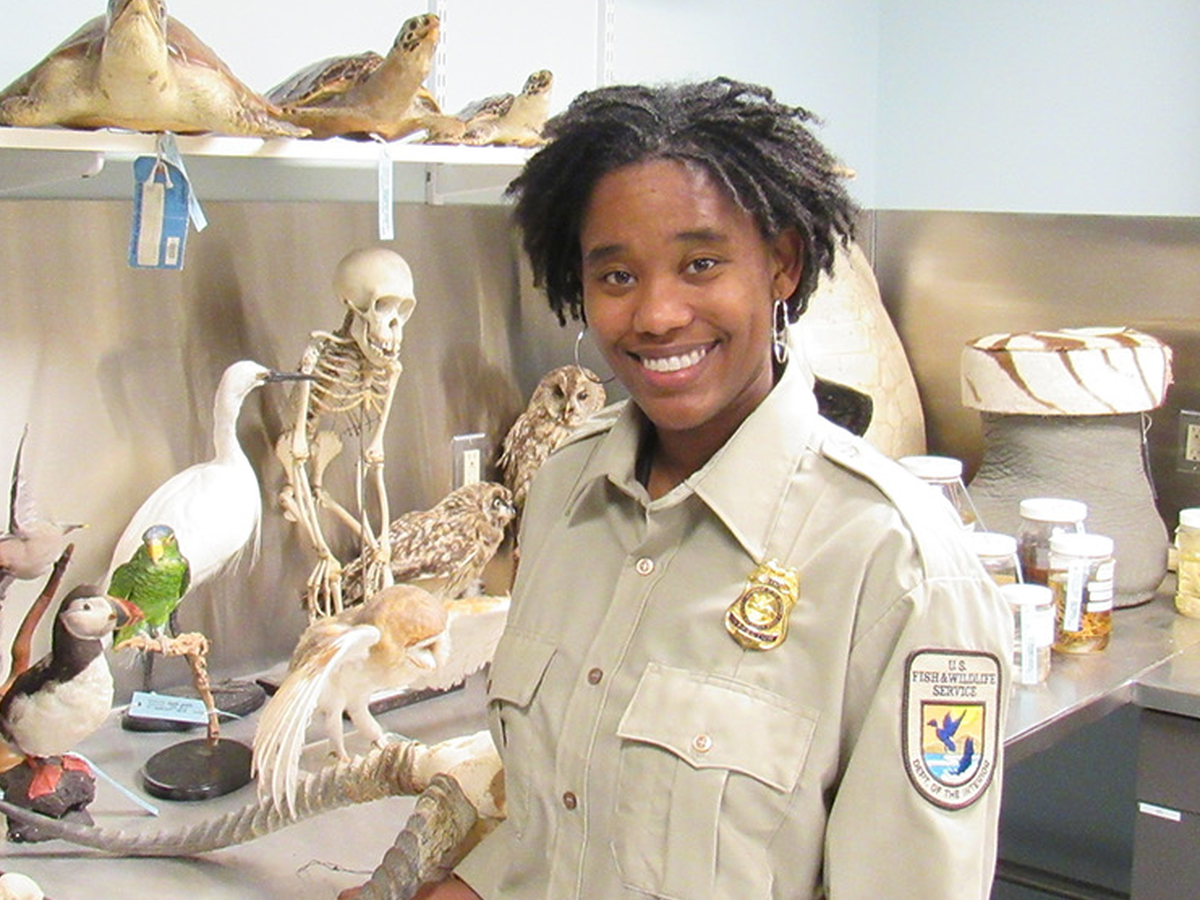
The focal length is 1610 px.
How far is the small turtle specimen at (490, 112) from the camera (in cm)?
235.2
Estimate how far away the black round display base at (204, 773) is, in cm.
197.3
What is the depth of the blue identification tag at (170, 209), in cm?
196.9
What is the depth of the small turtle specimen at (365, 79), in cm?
214.6
